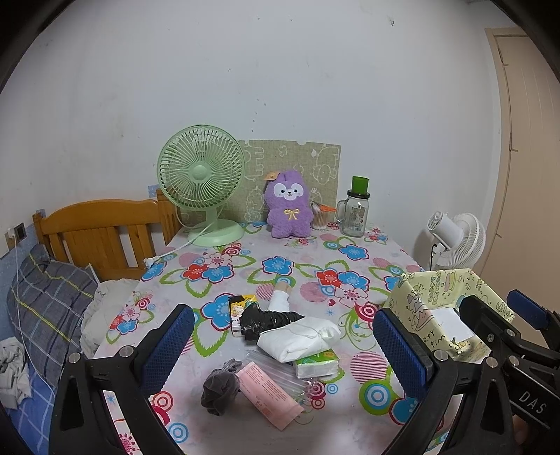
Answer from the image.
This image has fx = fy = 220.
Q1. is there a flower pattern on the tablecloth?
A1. yes, there is

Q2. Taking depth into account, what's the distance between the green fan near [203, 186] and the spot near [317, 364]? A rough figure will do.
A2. roughly 43 cm

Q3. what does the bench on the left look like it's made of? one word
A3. wood

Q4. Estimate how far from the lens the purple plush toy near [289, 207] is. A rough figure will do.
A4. roughly 62 cm

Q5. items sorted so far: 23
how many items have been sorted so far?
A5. 23 items

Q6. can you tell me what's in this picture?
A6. a table with a bright flowery cover holds fans, a plush toy, a jar, a patterned box and a pile of small items, with a wooden bench off to the left and black gripper parts at the lower edges.

